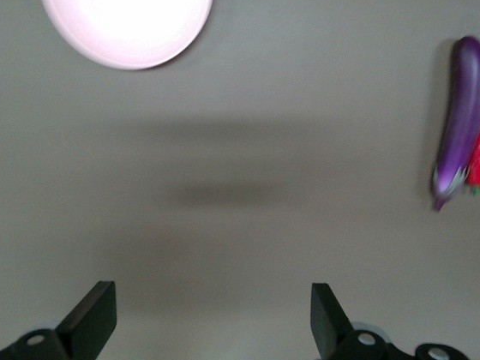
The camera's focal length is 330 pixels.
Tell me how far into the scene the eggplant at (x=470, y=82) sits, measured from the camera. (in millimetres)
Close to 432 mm.
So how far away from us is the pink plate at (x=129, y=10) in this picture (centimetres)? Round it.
41 cm or so.
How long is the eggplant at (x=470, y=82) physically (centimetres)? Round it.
I'd guess 23 cm.
